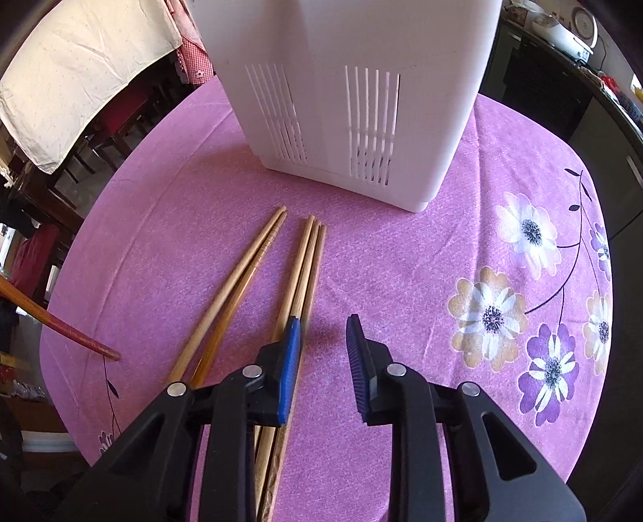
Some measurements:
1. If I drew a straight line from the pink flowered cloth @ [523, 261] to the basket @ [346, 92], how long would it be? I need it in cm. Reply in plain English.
The distance is about 15.6 centimeters.
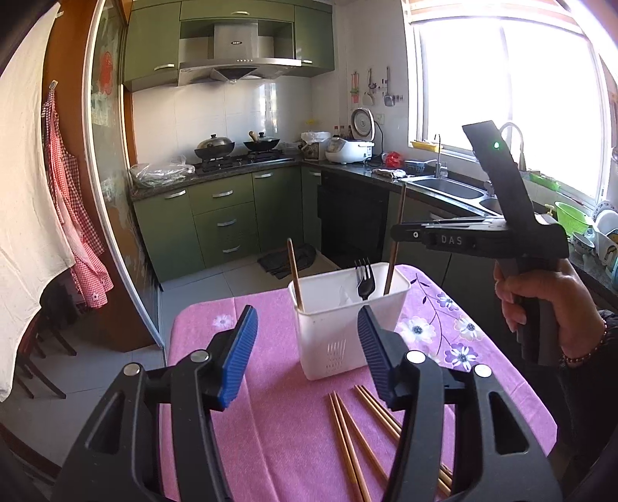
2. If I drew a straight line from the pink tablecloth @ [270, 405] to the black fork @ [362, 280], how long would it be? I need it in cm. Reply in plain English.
The distance is about 22.1 centimeters.
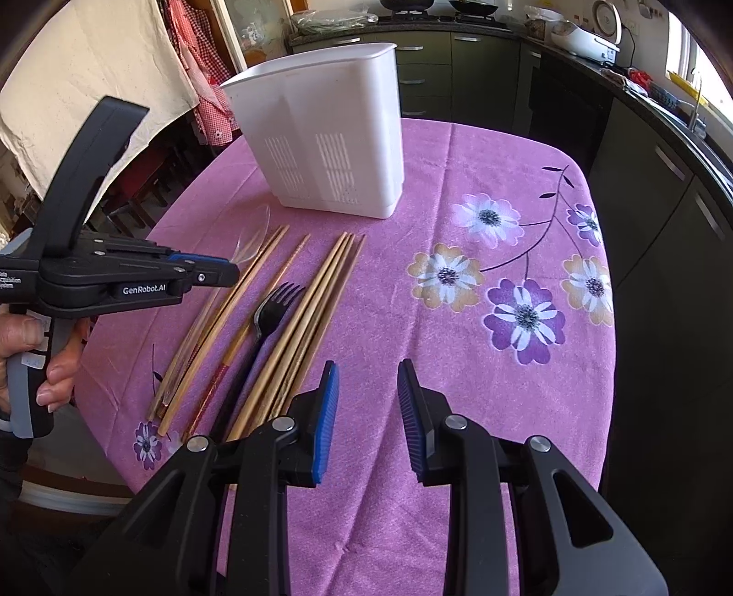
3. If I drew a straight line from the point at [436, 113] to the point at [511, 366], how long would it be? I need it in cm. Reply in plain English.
The distance is about 173.4 centimeters.
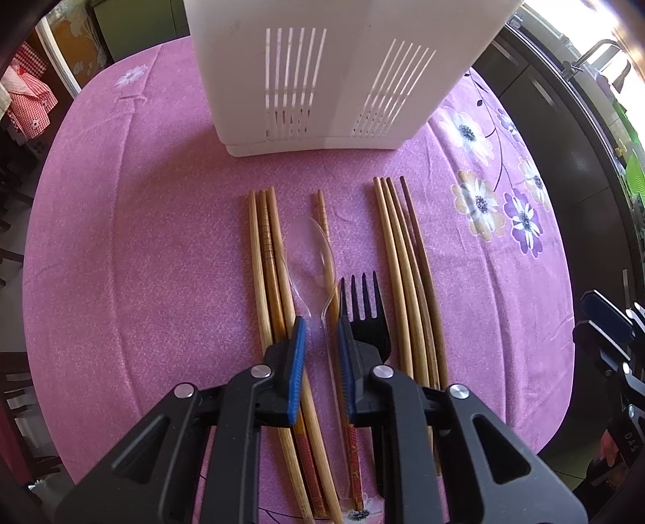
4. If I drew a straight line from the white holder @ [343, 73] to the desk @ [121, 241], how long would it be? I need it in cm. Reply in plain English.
The distance is about 16.4 centimeters.
